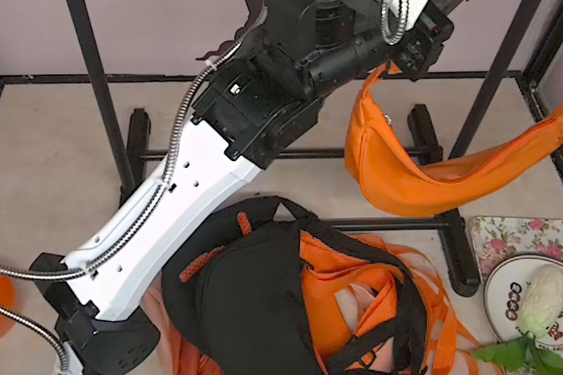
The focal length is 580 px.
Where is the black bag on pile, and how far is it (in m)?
(313, 323), 0.865 m
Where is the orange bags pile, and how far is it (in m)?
(270, 327), 0.774 m
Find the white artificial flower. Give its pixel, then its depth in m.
(542, 301), 0.866 m
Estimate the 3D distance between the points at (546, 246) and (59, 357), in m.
0.81
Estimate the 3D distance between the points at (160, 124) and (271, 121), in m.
0.73
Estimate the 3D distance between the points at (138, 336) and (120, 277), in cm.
7.7
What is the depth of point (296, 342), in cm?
76.6
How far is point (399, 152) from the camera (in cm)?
65.5
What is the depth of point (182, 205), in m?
0.46
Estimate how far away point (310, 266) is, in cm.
88.2
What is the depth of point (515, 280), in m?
0.92
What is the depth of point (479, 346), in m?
0.86
